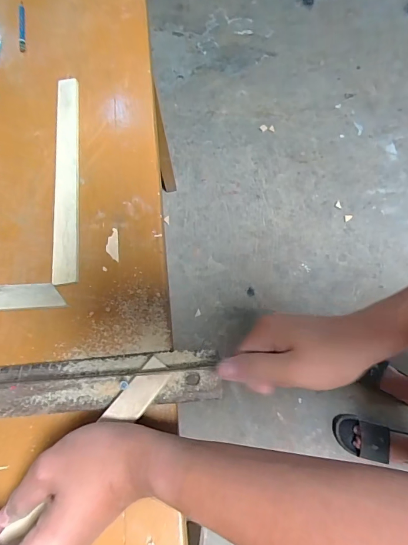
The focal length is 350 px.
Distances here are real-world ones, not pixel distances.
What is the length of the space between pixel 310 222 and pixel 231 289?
385mm

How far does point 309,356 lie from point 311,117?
1392 mm

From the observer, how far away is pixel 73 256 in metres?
0.391

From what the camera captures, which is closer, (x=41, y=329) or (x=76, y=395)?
(x=76, y=395)

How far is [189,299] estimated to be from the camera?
1.186m

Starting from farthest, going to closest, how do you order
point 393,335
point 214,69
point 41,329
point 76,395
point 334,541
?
point 214,69
point 41,329
point 76,395
point 393,335
point 334,541

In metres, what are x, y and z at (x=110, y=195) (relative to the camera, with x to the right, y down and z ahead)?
(-0.113, -0.093, 0.425)

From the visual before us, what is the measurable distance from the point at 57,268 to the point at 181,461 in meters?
0.245

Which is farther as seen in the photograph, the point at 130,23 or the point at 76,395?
the point at 130,23

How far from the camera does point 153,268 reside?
1.296 ft

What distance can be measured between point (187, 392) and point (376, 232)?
114.0 cm

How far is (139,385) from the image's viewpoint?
0.327 m

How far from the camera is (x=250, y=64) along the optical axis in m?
1.512

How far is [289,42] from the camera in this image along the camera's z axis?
60.95 inches

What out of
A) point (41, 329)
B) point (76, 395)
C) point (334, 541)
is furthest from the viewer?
point (41, 329)

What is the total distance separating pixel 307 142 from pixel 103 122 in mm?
1133

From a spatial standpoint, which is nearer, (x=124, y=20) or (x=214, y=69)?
(x=124, y=20)

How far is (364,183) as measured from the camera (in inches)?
52.07

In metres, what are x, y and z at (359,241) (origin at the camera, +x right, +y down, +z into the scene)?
(0.552, -0.110, 1.246)

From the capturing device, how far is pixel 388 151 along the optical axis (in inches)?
53.74

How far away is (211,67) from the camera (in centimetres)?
151.5

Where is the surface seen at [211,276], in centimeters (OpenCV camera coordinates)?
(2.8, 1.5, 122.3)

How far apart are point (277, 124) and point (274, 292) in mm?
695
